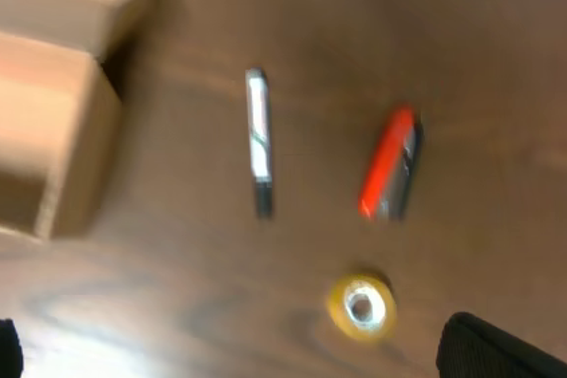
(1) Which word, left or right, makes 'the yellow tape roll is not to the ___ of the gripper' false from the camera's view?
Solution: right
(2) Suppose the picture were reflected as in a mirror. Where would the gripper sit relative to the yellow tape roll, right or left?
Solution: right
